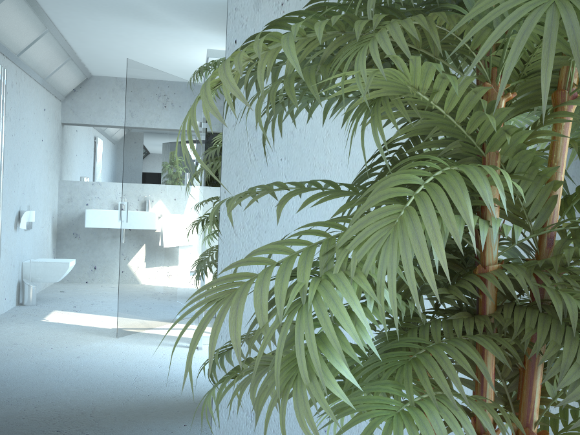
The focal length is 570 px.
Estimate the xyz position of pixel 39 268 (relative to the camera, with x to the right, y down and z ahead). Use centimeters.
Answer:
(-79, 16, 178)

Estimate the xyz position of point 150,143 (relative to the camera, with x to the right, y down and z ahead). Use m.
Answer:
(-0.45, -0.24, 1.83)

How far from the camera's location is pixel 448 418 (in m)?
0.64

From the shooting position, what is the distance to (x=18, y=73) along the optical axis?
5.77 ft

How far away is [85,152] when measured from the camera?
180 cm

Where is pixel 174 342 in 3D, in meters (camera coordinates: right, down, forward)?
(-0.38, 0.41, 1.86)

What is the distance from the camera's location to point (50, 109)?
178 cm

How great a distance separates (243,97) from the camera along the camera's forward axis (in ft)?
2.09

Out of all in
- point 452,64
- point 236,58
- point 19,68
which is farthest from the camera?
point 19,68

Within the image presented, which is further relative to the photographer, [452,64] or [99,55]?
[99,55]

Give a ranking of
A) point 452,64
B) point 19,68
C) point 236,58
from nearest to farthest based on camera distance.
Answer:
point 236,58, point 452,64, point 19,68

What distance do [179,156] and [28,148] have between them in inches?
18.4

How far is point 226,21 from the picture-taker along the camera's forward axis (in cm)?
187

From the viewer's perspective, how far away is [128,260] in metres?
1.83

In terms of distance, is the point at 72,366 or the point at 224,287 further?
the point at 72,366

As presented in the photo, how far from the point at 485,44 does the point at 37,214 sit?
1612mm

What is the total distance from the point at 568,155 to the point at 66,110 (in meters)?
1.73

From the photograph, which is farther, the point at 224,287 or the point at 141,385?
the point at 141,385

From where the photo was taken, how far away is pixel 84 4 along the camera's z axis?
179 centimetres

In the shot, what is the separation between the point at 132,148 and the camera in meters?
1.82

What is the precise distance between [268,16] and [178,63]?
1.10 ft

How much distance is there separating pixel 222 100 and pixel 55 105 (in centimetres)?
52

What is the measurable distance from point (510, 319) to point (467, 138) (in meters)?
0.26
